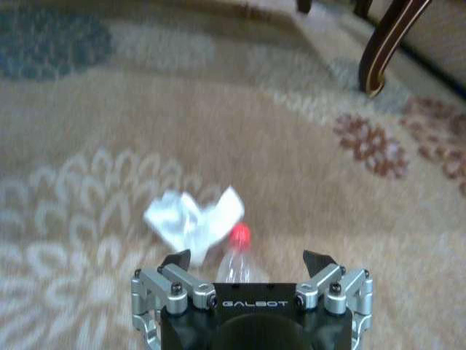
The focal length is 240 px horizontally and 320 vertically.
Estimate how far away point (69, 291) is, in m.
0.295
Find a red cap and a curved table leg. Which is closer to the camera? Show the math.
Red cap: at (240, 235), depth ≈ 34.3 cm
Curved table leg: at (369, 83), depth ≈ 80.6 cm
Depths: 34.3 < 80.6
Closer: red cap
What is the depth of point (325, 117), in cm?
67.6
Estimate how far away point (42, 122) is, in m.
0.453
